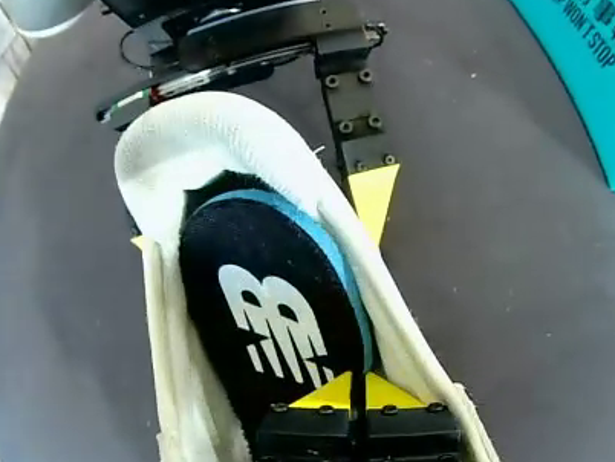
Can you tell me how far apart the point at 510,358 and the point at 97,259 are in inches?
10.51

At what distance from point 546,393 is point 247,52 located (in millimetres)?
230

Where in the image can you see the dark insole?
(270, 315)

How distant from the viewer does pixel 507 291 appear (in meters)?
0.150

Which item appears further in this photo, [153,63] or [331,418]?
[153,63]

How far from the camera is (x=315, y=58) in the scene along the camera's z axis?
12.3 cm

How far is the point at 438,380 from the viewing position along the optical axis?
0.081 metres

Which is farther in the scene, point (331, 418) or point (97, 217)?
point (97, 217)

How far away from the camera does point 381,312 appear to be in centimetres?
9.2

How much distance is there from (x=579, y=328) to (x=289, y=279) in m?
0.176

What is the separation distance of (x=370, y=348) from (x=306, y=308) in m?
0.026

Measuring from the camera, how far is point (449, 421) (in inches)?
2.68

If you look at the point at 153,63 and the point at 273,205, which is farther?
the point at 153,63

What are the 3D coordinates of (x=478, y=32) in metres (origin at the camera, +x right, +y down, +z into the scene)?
(0.130, -0.168, 0.201)

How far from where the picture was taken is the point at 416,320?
15.3 cm

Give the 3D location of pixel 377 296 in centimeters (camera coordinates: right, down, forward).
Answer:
(2.0, 1.9, 9.2)

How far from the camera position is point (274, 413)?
0.080 meters

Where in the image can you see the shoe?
(188, 415)

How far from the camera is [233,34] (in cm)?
10.9
